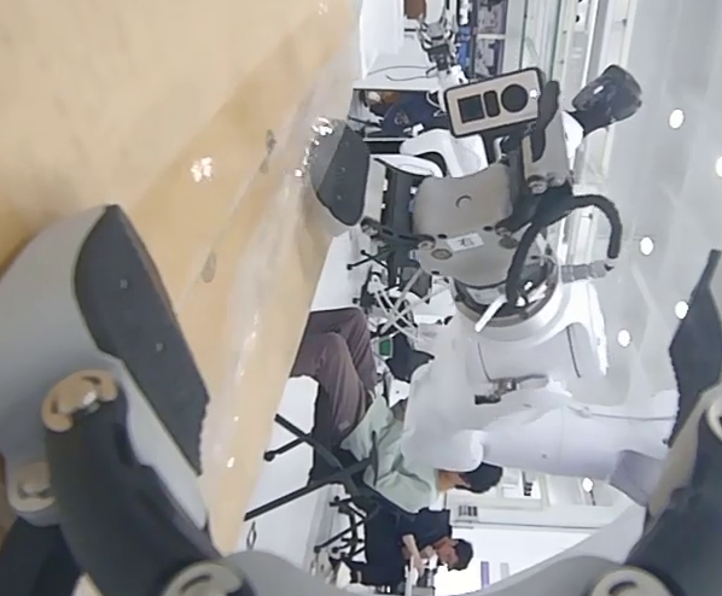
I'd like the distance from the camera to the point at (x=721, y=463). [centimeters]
It's about 7.4 centimeters away.
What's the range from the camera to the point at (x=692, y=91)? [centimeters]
It's 576.5 centimeters away.
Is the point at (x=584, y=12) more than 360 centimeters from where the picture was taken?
yes
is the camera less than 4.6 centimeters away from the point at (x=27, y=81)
no
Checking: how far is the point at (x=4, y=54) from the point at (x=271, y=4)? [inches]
Best guess: 5.6 inches.
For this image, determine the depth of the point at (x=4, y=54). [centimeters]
Estimated at 9.1 centimeters.
